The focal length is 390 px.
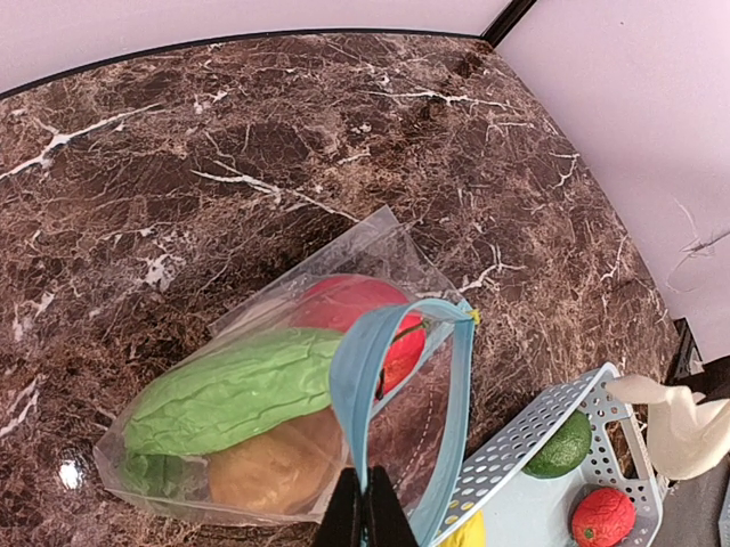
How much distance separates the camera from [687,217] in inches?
21.35

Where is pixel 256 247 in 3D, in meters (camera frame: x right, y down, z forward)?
(-0.078, -0.022, 0.302)

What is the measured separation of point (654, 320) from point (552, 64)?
531 millimetres

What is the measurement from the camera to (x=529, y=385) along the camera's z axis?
36.2cm

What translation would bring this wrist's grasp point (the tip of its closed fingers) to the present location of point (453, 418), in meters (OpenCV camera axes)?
(0.044, 0.014, 0.081)

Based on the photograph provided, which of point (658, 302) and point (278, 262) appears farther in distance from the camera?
point (658, 302)

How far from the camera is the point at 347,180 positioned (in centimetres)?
36.5

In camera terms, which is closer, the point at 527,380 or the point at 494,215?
the point at 527,380

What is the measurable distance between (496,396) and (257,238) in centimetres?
25.8

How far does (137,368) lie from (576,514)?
42.2cm

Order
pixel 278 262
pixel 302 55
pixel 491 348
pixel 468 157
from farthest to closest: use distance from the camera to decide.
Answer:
pixel 468 157 > pixel 302 55 > pixel 491 348 > pixel 278 262

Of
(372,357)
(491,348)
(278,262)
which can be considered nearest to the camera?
(372,357)

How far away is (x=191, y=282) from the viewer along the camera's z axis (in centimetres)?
27.0

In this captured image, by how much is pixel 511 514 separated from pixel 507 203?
0.353 m

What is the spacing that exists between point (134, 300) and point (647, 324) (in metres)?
0.698

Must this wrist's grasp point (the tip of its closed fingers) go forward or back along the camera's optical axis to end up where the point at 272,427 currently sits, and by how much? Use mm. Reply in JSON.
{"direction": "forward", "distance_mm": 78}

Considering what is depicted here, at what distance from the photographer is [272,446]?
0.168 metres

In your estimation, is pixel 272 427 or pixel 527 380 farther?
pixel 527 380

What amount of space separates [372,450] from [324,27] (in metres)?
0.522

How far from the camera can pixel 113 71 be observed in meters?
0.305

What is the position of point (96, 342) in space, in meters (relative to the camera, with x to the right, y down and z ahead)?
(-0.178, 0.046, 0.226)

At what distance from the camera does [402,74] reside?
1.568 feet

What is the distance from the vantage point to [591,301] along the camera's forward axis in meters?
0.464

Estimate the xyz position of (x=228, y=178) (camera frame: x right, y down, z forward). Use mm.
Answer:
(-108, -82, 315)

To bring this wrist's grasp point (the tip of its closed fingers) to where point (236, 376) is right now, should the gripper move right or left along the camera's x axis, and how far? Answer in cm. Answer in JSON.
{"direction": "left", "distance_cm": 5.1}

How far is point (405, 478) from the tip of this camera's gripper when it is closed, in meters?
0.216

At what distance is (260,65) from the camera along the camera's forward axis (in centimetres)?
38.2
